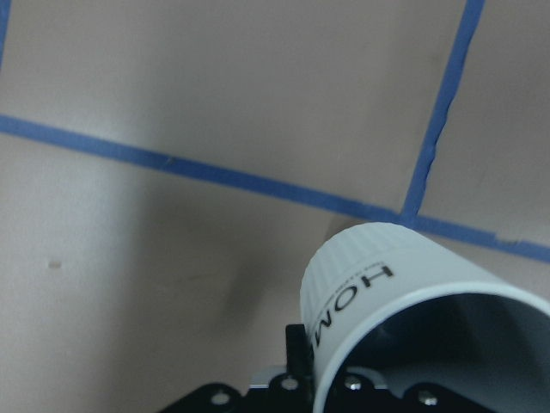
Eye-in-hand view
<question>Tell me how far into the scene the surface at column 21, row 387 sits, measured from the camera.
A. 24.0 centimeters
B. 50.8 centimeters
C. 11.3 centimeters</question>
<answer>A. 24.0 centimeters</answer>
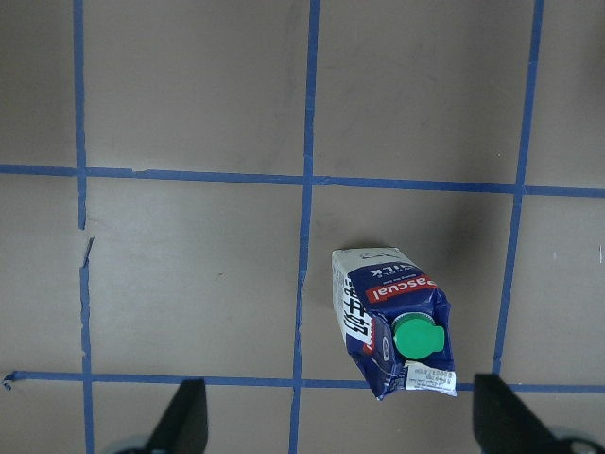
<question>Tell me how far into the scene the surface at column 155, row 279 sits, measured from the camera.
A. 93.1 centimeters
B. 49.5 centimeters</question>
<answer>B. 49.5 centimeters</answer>
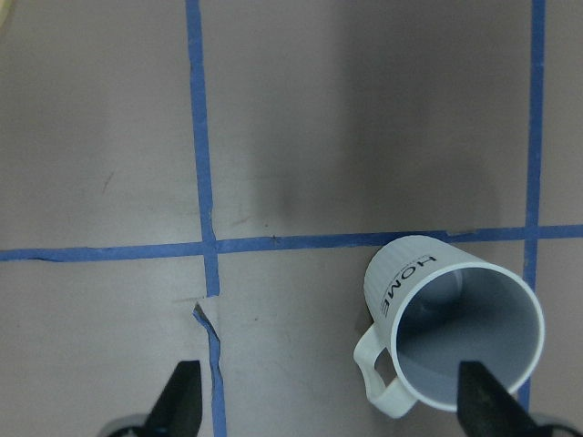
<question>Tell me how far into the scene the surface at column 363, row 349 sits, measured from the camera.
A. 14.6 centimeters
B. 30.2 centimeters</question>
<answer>B. 30.2 centimeters</answer>
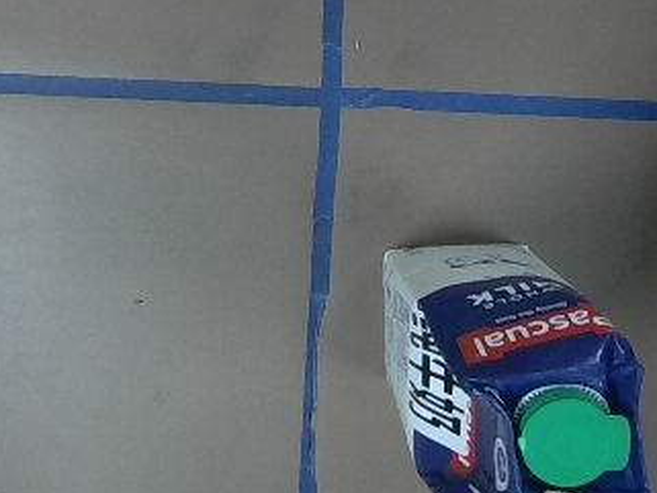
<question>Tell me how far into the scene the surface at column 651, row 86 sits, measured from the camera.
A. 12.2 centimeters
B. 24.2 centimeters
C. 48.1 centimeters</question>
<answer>C. 48.1 centimeters</answer>
